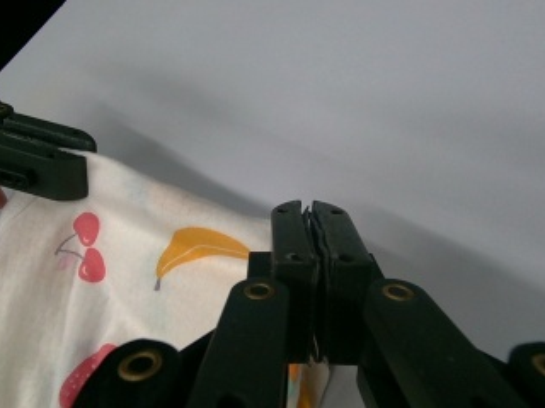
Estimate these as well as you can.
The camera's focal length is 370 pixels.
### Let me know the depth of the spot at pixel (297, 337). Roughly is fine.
3 inches

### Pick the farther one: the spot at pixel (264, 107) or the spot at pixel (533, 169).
The spot at pixel (264, 107)

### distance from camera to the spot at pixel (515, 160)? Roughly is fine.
5 inches

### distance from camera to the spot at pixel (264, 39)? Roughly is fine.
9 inches

